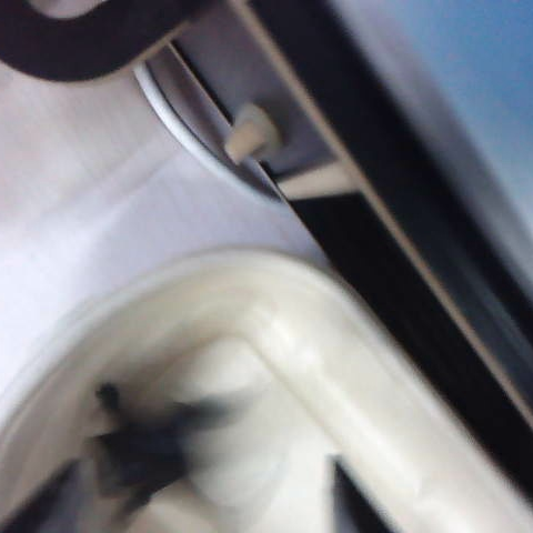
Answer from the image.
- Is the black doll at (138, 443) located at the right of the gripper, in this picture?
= no
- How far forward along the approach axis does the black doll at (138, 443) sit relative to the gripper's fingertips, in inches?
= 2
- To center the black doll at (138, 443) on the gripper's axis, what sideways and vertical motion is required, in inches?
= left by 1; down by 2
